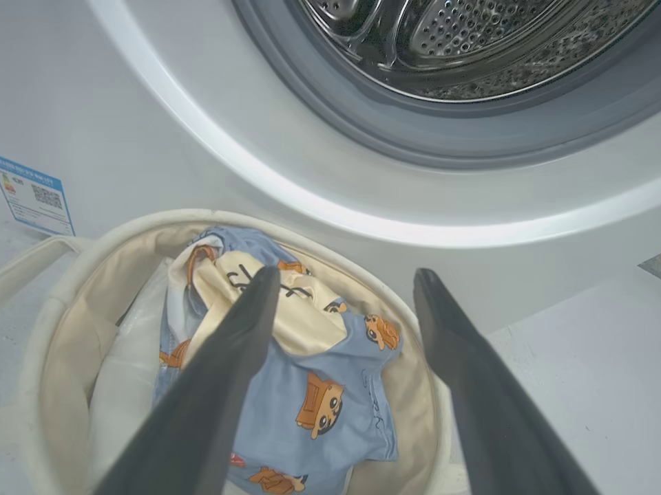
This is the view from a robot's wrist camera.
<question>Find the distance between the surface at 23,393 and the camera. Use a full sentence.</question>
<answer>The surface at 23,393 has a depth from the camera of 185 mm.</answer>
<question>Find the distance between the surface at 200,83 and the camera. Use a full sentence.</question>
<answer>The surface at 200,83 has a depth from the camera of 242 mm.</answer>
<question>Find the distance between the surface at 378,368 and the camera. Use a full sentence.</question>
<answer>The surface at 378,368 has a depth from the camera of 295 mm.</answer>
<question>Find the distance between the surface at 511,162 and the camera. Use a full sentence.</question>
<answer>The surface at 511,162 has a depth from the camera of 260 mm.</answer>
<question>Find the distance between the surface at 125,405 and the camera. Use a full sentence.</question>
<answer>The surface at 125,405 has a depth from the camera of 280 mm.</answer>
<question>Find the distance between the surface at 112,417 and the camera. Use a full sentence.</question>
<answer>The surface at 112,417 has a depth from the camera of 273 mm.</answer>
